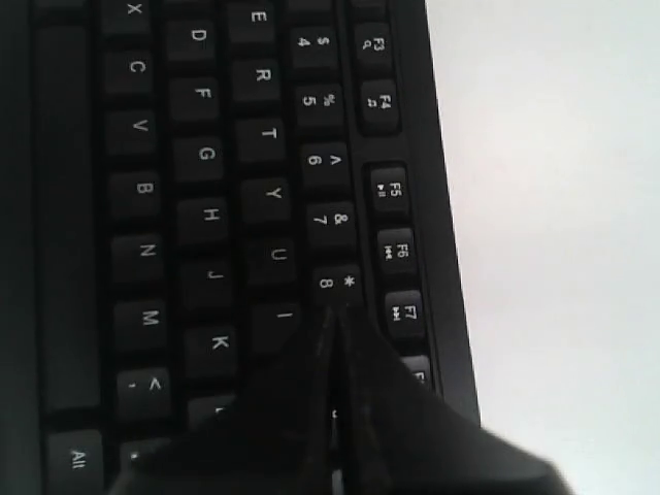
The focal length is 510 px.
the keyboard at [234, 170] target offset from the fingertips (mm; use signs: + is right and down and forward) = -30, -36, 49
